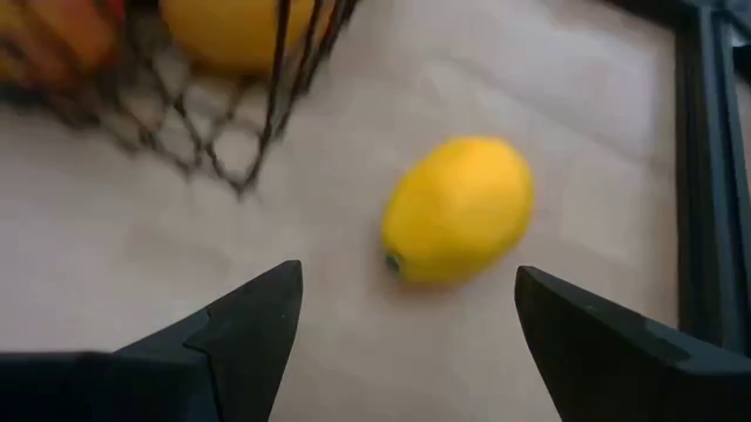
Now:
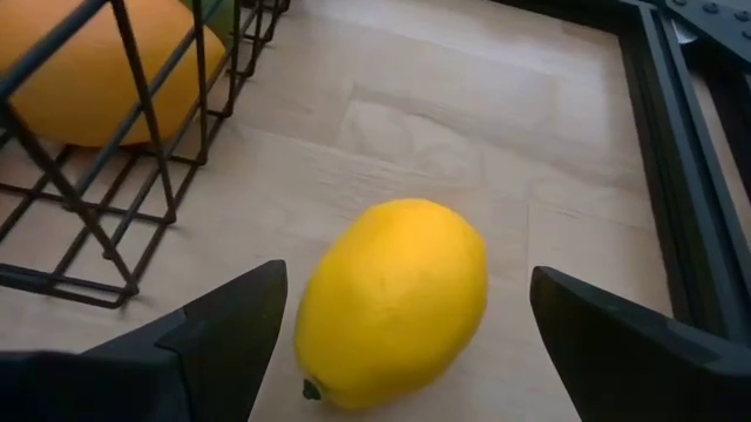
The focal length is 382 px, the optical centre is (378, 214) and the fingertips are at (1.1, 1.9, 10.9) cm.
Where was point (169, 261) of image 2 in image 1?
[275, 169]
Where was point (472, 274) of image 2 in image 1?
[524, 198]
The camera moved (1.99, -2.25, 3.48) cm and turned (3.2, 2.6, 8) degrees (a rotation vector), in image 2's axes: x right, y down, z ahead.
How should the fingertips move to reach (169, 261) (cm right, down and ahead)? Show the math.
Same point in image 1: (275, 169)
Lens distortion: small
Corrected for the turn = (275, 169) rotated by (-3.2, -2.6, -8) degrees = (253, 206)
Parallax in x = 253 - 169 = 84 px
Pixels from centre = 253 - 378 = -125 px
Depth = (focal length * move right - pixels from centre * move ahead) / parallax = (382 * 1.99 - (-125) * 3.48) / 84 = (760.18 - (-435)) / 84 = 1195.18 / 84 = 14.2 cm
Right of the camera = (x - centre x) * depth / focal length = (169 - 378) * 14.2 / 382 = -7.8 cm
Down from the camera = (y - centre y) * depth / focal length = (261 - 214) * 14.2 / 382 = 1.7 cm
Offset = (right, down, depth) - fingertips = (-7.8, 1.7, 14.2) - (1.1, 1.9, 10.9) = (-8.9, -0.2, 3.3) cm
Between the fingers? no
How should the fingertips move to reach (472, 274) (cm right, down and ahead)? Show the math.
Same point in image 1: (524, 198)
Lens distortion: small
Corrected for the turn = (524, 198) rotated by (-3.2, -2.6, -8) degrees = (502, 201)
Parallax in y = 201 - 274 = -73 px
Pixels from centre = 201 - 214 = -13 px
Depth = (focal length * move down - pixels from centre * move ahead) / parallax = (382 * (-2.25) - (-13) * 3.48) / (-73) = (-859.5 - (-45.24)) / (-73) = -814.26 / (-73) = 11.2 cm
Right of the camera = (x - centre x) * depth / focal length = (472 - 378) * 11.2 / 382 = 2.8 cm
Down from the camera = (y - centre y) * depth / focal length = (274 - 214) * 11.2 / 382 = 1.8 cm
Offset = (right, down, depth) - fingertips = (2.8, 1.8, 11.2) - (1.1, 1.9, 10.9) = (1.7, -0.1, 0.3) cm
Between the fingers? yes
